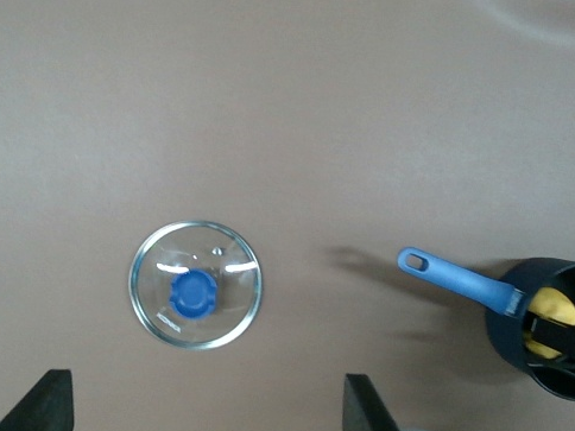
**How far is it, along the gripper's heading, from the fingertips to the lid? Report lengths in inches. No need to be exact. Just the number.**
15

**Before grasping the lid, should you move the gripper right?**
No.

